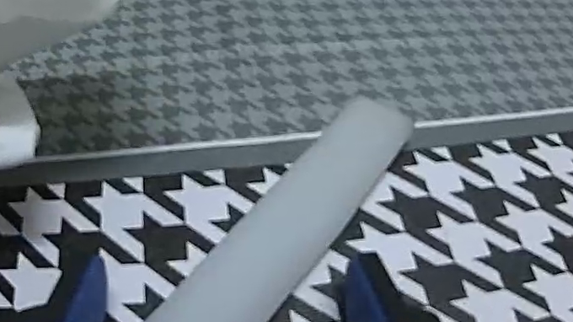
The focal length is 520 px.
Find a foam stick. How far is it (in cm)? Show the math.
Pixel: (275, 246)
Edge pixels: (241, 218), (305, 279)
Size in pixels = √((305 - 241)² + (279 - 218)²) = 88 px
True size ≈ 2.3 cm
Distance = focal length · true size / size in pixels = 520 · 2.3 / 88 = 13.6 cm
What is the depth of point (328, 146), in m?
0.15
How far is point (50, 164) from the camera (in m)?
0.16
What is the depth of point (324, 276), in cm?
13.1
